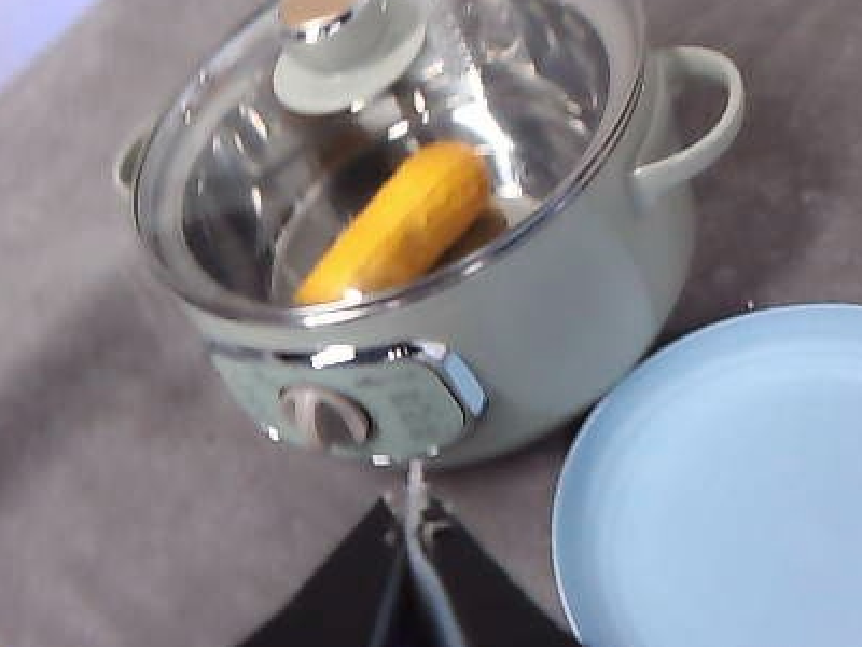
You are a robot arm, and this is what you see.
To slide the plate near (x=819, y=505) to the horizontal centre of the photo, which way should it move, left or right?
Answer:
Left
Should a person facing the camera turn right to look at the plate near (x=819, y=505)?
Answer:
No
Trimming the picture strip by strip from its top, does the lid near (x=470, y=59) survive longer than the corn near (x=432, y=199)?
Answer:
No
